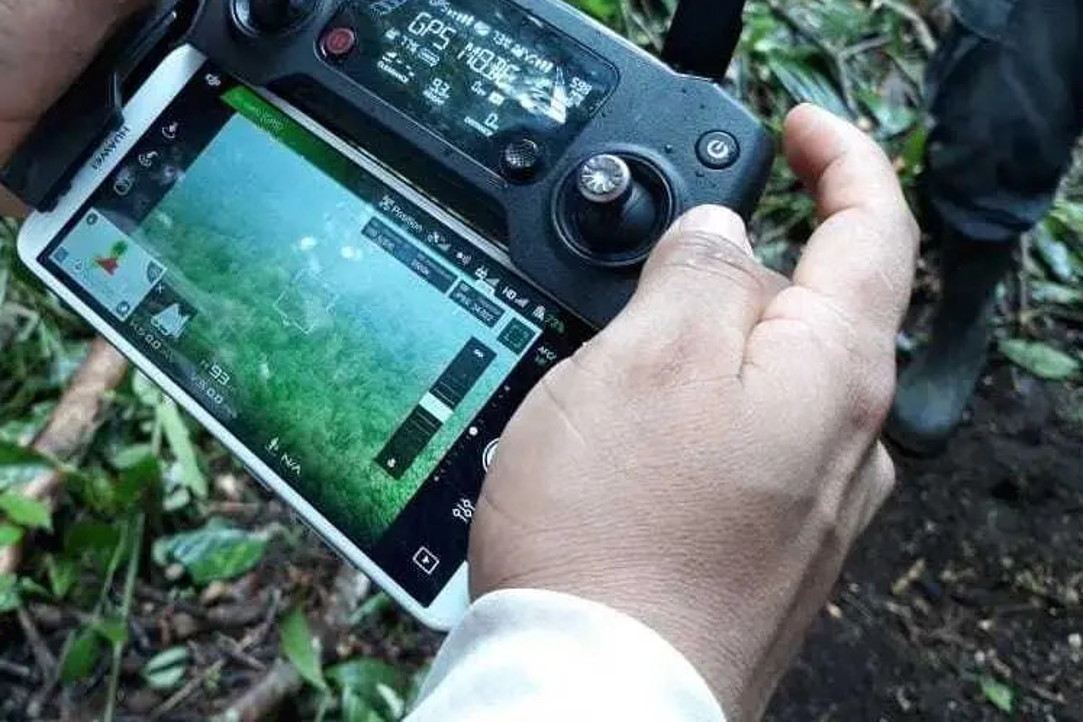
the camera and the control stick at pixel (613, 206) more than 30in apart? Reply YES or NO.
NO
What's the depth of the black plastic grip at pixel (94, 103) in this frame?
about 46.7cm
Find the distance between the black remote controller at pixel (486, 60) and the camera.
about 43.5cm
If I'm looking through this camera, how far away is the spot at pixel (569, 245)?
about 41.4cm
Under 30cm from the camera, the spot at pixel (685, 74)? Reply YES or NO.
NO
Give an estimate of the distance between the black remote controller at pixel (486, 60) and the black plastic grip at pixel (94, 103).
about 10.7cm
